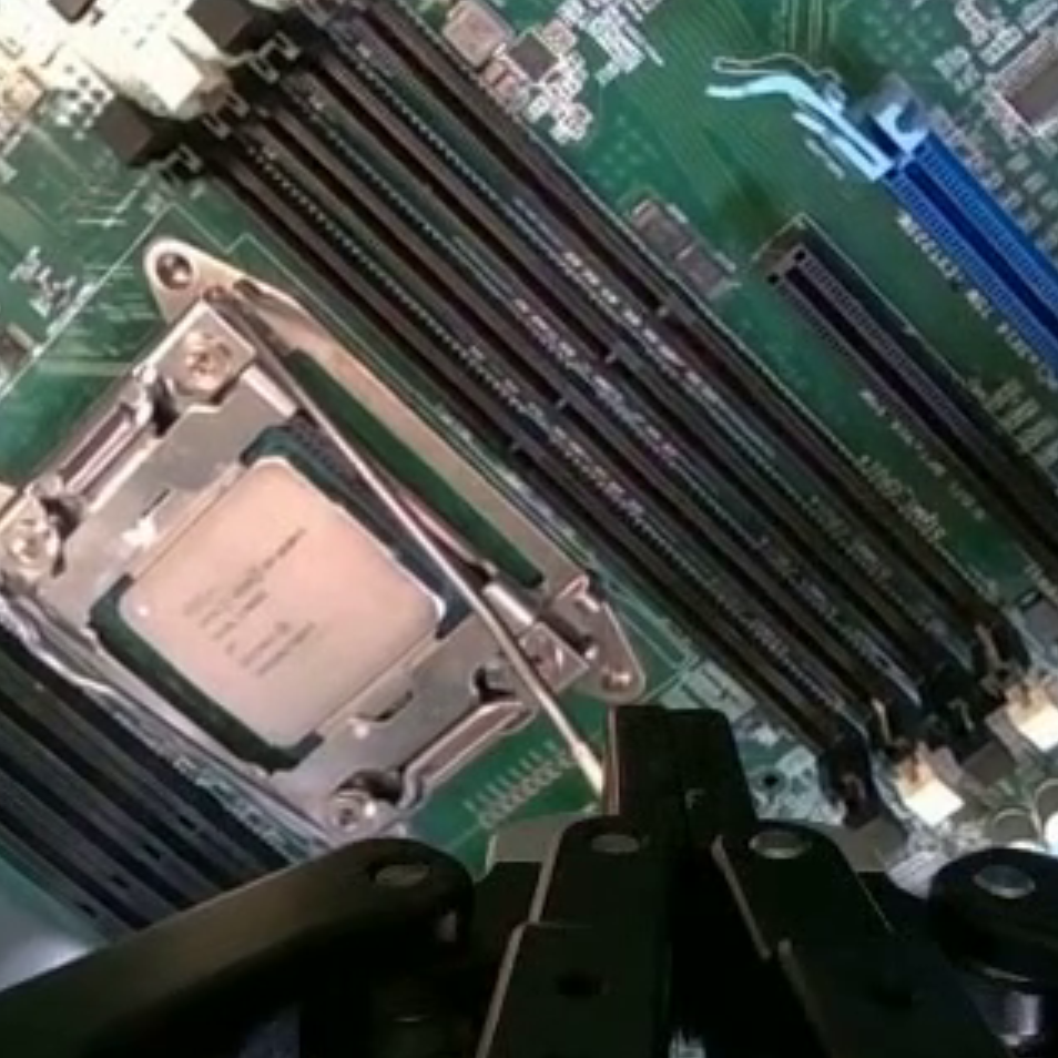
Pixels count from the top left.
How wide do my fingers need to spread to hold the cpu seen at (257, 600) in centimeters? Roughly is fine. Tell me briefly.
About 4 centimeters, judging by the image.

Say the depth of the cpu seen at (257, 600). I need it in centimeters. Roughly is fine. Tell me briefly.
Maybe 20 centimeters.

Guess how far the green motherboard seen at (600, 81) is from the lens. I need it in centimeters. Roughly is fine. Tell me briefly.
That's 18 centimeters.

